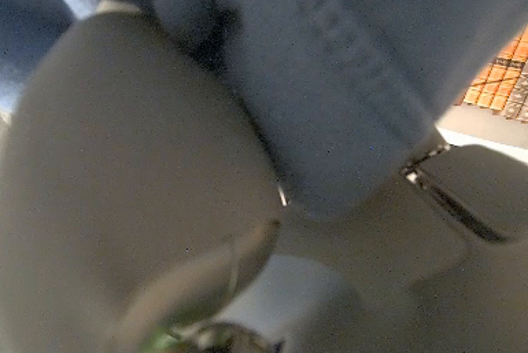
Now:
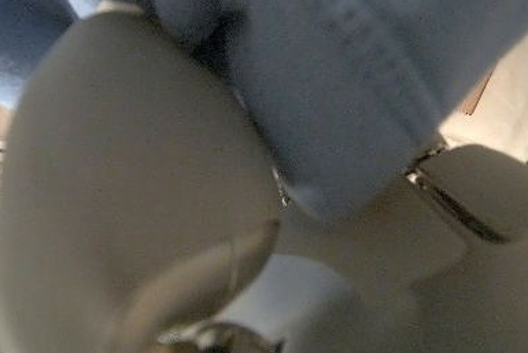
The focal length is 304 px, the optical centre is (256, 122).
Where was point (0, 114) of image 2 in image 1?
hidden
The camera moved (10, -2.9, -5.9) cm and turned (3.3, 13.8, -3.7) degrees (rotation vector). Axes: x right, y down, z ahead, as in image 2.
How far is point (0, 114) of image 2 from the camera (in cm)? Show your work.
Same point in image 1: hidden, so can't triangulate
Estimated depth ≈ 58.2 cm
